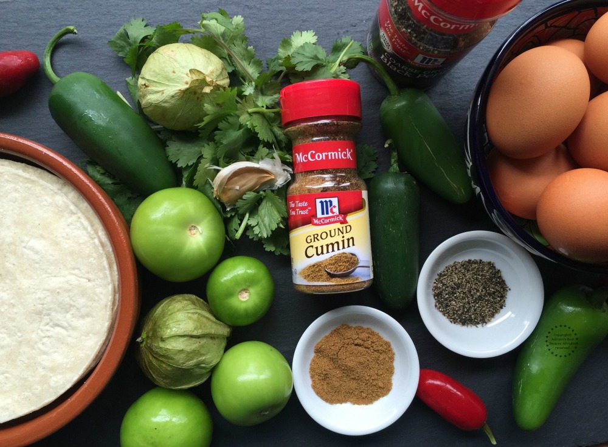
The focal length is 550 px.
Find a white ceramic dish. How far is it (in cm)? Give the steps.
Position in the image: (348, 410)
Edges: (354, 435), (362, 306)
Span in pixels = √((362 − 354)² + (435 − 306)²) = 129 px
True span ≈ 7.3 cm
Depth = focal length × true span / span in pixels = 550 × 7.3 / 129 = 31.1 cm
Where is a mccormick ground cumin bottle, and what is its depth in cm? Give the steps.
Position in the image: (327, 187)
Edges: (320, 79), (332, 291)
Span in pixels = √((332 − 320)² + (291 − 79)²) = 212 px
True span ≈ 10.8 cm
Depth = focal length × true span / span in pixels = 550 × 10.8 / 212 = 28.0 cm
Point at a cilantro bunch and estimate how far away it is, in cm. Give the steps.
Position in the image: (233, 114)
Edges: (219, 11), (265, 248)
Span in pixels = √((265 − 219)² + (248 − 11)²) = 241 px
True span ≈ 13.1 cm
Depth = focal length × true span / span in pixels = 550 × 13.1 / 241 = 29.9 cm
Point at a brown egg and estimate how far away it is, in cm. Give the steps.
Position in the image: (537, 101)
Edges: (500, 151), (573, 53)
Span in pixels = √((573 − 500)² + (151 − 53)²) = 122 px
True span ≈ 5.5 cm
Depth = focal length × true span / span in pixels = 550 × 5.5 / 122 = 24.8 cm
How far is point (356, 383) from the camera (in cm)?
31.4
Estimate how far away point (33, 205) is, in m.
0.274
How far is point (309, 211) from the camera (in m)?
0.279
